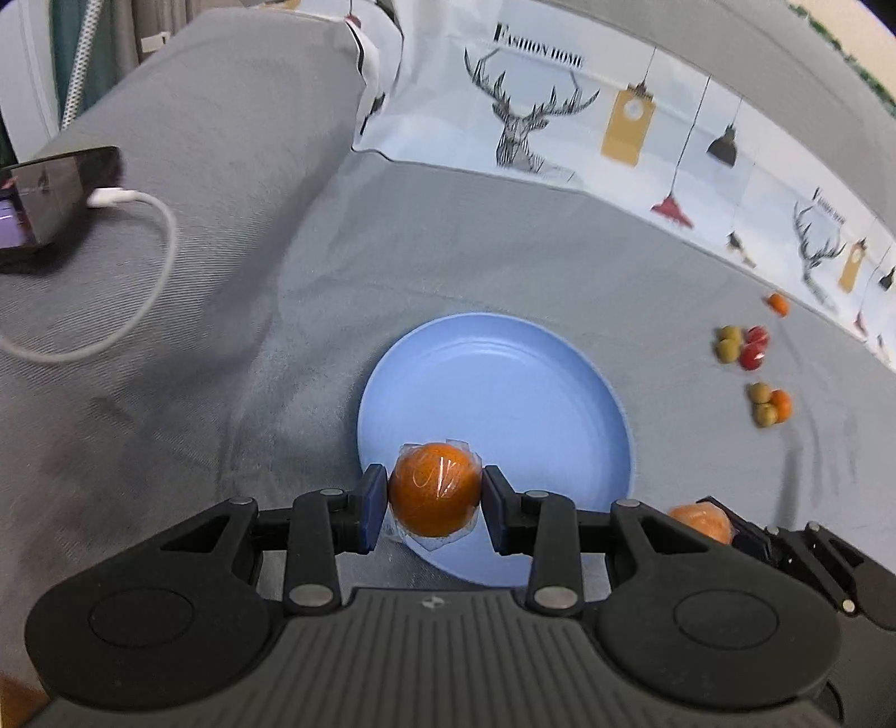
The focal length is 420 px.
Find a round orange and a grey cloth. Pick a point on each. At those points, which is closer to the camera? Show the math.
Round orange: pixel (437, 481), depth ≈ 12.9 cm
Grey cloth: pixel (318, 251), depth ≈ 34.6 cm
Depths: 12.9 < 34.6
Closer to the camera: round orange
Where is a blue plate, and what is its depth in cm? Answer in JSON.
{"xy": [493, 382], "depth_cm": 30.9}
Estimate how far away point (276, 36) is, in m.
0.246
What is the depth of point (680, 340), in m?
0.390
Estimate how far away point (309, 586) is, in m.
0.062
